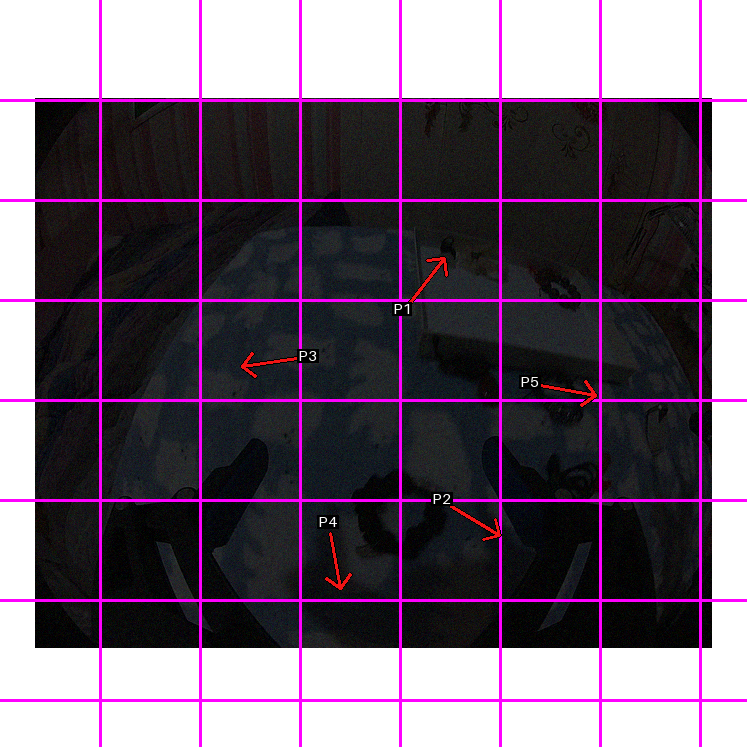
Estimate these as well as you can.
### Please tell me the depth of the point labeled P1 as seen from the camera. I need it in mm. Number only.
356

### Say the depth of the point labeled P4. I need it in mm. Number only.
131

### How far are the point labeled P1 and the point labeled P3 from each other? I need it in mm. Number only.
309

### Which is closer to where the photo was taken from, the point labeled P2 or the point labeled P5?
point labeled P2

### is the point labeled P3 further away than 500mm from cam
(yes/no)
No.

